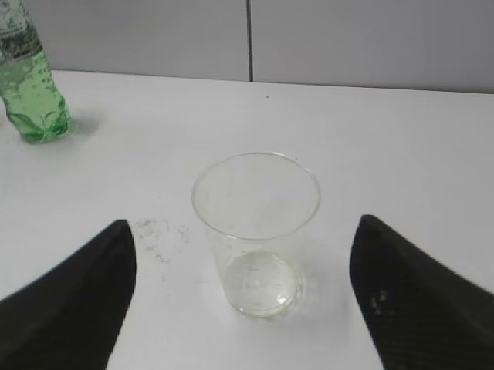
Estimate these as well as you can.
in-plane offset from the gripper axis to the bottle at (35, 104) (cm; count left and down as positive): +20.6, +2.5
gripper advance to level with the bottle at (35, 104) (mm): 285
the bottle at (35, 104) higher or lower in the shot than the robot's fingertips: higher
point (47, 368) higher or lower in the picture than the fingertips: lower
